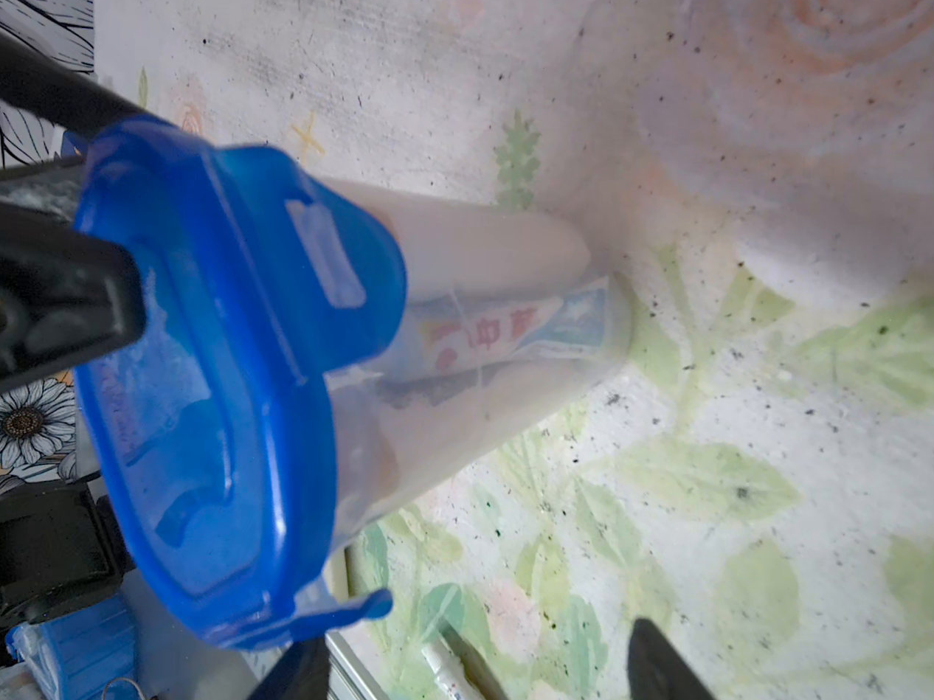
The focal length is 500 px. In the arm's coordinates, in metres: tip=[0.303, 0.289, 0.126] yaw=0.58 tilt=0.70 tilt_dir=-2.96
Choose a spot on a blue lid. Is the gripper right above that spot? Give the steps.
Blue lid: pixel (270, 267)
Where the gripper would land: (669, 453)
Gap right in the image ≈ -0.016 m
Gap up in the image ≈ 0.067 m
Image right, in the arm's axes = (cos(yaw), sin(yaw)) = (cos(0.58), sin(0.58)) = (0.836, 0.548)
Image up, in the arm's axes = (-sin(yaw), cos(yaw)) = (-0.548, 0.836)
Move = gap right · image right + gap up · image up = -0.016 · (0.836, 0.548) + 0.067 · (-0.548, 0.836) = (-0.050, 0.047) m
New position = tip + move = (0.303, 0.289) + (-0.050, 0.047) = (0.253, 0.336) m
Distance to move = √((-0.050)² + 0.047²) = 0.069 m
Lined up (within 0.02 m)? 0.069 ≥ 0.02, so no
